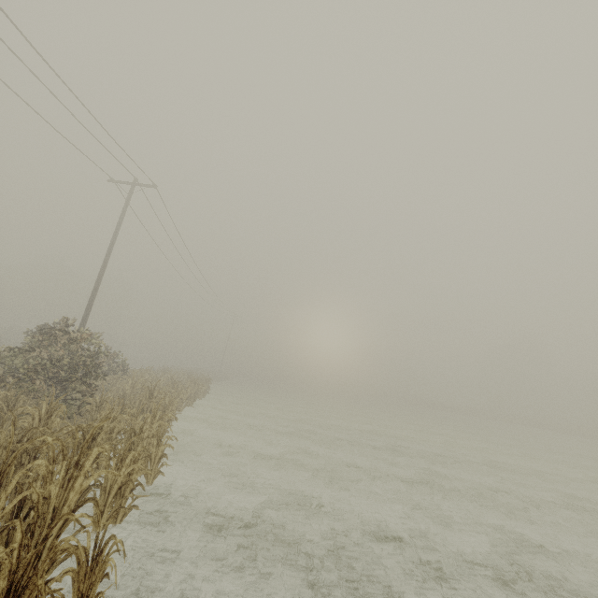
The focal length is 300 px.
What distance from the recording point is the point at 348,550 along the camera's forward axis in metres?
5.69

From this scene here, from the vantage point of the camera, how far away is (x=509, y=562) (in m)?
6.15

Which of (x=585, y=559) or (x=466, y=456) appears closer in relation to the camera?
(x=585, y=559)

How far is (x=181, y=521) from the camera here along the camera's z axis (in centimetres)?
582

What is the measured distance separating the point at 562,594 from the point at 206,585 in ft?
20.4

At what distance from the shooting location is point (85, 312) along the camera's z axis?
598 inches

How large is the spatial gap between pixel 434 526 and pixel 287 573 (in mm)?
4459

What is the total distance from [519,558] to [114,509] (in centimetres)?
813

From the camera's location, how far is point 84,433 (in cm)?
556

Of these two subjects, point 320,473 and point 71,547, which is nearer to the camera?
point 71,547

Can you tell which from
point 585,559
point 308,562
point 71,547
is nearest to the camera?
point 71,547

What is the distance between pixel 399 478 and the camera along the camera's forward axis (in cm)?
1074

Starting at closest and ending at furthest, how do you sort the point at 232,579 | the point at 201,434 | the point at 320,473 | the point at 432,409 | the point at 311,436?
the point at 232,579
the point at 320,473
the point at 201,434
the point at 311,436
the point at 432,409

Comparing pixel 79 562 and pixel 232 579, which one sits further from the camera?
pixel 232 579

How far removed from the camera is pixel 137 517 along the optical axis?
576 cm

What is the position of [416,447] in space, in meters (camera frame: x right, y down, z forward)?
(6.79, 8.58, 17.31)

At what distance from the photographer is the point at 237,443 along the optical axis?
492 inches

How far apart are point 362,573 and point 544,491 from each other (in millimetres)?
11547
